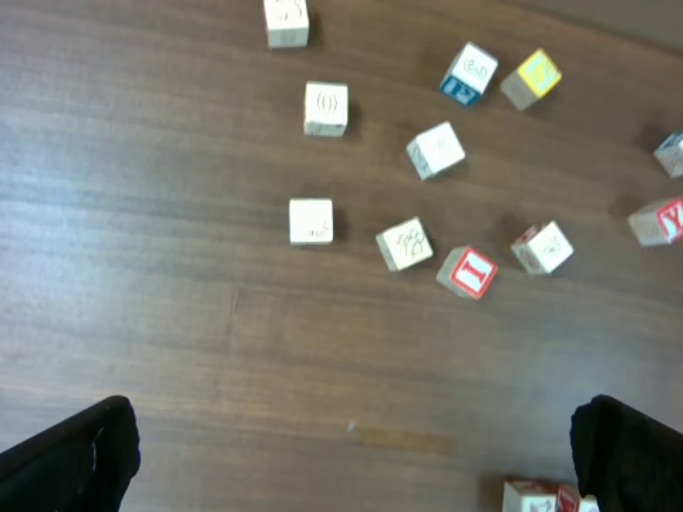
Input: How far ahead along the tool axis is the wooden cube at x=401, y=242 from the TCP? I need it in millimetres. Roughly is fine.
Output: approx. 242 mm
Input: How far forward along the gripper's pointing direction does the red-marked cube at x=468, y=270 sit relative to the gripper's fingertips? I need it in millimetres. Roughly is fine.
Output: approx. 240 mm
Input: Need the left-right offset of the wooden cube at x=401, y=242 wrt the fingertips. I need it in millimetres. Roughly is fine.
Output: 28 mm right
Input: In the wrist cam view, is the pale block at x=326, y=94 up or down from where the gripper points, and by how much? I need it in millimetres. Roughly is fine.
Output: 30 mm up
Input: distance left right from fingers to the blue-marked cube at x=466, y=83? I need it in millimetres. Roughly is fine.
Output: 80 mm right
